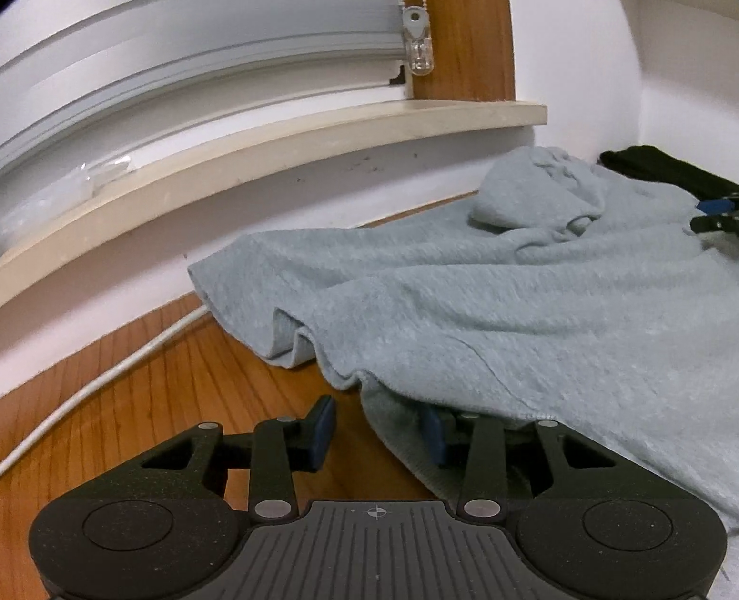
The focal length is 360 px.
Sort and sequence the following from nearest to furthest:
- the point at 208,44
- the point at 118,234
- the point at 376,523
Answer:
the point at 376,523 < the point at 118,234 < the point at 208,44

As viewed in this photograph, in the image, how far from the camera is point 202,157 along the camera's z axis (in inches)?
8.97

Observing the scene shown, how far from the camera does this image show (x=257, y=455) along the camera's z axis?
3.07 inches

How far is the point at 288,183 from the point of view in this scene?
296 mm

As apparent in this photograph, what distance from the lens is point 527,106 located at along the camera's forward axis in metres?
0.351

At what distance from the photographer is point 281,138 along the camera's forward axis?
236 millimetres

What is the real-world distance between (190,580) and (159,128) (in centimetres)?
36.5

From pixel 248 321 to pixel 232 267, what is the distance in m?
0.039

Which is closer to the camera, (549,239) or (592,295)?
(592,295)

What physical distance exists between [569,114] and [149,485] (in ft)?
2.168

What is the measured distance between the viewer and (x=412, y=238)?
0.958 ft

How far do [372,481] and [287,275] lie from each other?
138mm

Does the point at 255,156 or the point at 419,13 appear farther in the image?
the point at 419,13

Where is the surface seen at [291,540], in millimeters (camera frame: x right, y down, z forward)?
(-13, 40, 49)

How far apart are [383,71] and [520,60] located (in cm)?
19.5

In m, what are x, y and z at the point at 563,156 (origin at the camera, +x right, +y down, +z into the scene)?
(0.235, -0.178, 0.362)

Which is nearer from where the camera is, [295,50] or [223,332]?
[223,332]

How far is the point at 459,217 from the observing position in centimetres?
33.3

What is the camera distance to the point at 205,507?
5.5cm

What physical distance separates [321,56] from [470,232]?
241mm

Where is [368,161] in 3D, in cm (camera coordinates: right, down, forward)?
(-0.1, -13.5, 32.8)

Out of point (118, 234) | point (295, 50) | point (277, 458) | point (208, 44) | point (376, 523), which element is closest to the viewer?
point (376, 523)

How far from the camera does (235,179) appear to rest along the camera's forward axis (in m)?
0.231
